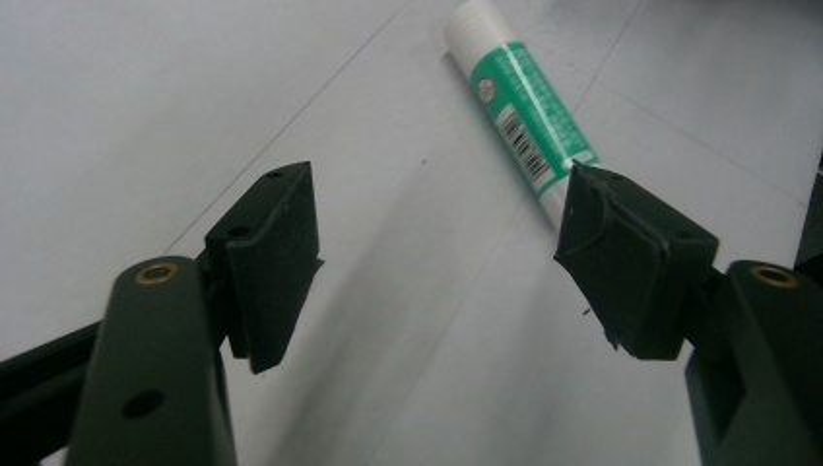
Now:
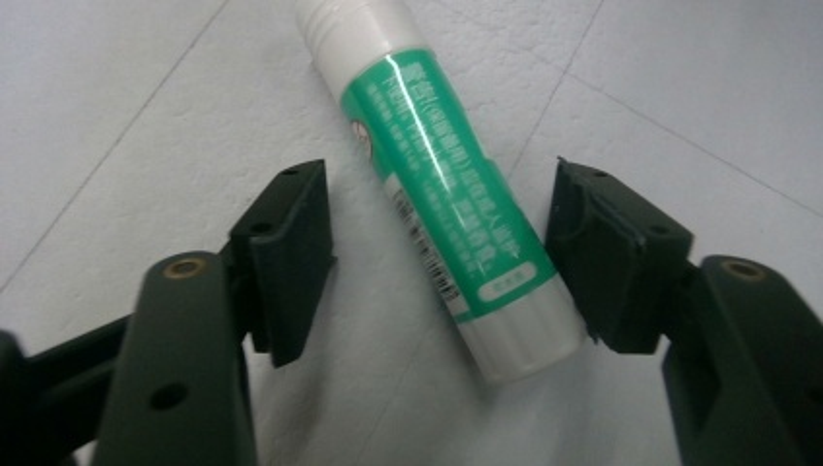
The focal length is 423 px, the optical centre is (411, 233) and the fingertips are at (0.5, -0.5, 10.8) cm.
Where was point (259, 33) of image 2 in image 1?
[409, 39]
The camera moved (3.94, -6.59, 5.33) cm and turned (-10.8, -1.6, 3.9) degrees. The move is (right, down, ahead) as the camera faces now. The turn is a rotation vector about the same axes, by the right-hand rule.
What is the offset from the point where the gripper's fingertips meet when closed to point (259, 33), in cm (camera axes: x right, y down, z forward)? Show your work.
Match in image 1: (409, 39)
Lens distortion: small
With the camera's turn undone = (409, 39) rotated by (10.8, 1.6, -3.9) degrees = (404, -68)
Shift in x = 404 - 259 = 145 px
Pixels from centre = 404 - 411 = -7 px
Depth = (focal length * move right - pixels from centre * move ahead) / shift = (423 * 3.94 - (-7) * 5.33) / 145 = (1666.62 - (-37.31)) / 145 = 1703.93 / 145 = 11.8 cm
Right of the camera = (x - centre x) * depth / focal length = (259 - 411) * 11.8 / 423 = -4.2 cm
Down from the camera = (y - centre y) * depth / focal length = (33 - 233) * 11.8 / 423 = -5.6 cm
Offset = (right, down, depth) - fingertips = (-4.2, -5.6, 11.8) - (0.5, -0.5, 10.8) = (-4.7, -5.1, 1.0) cm
Would the fingertips close on that exact spot? no
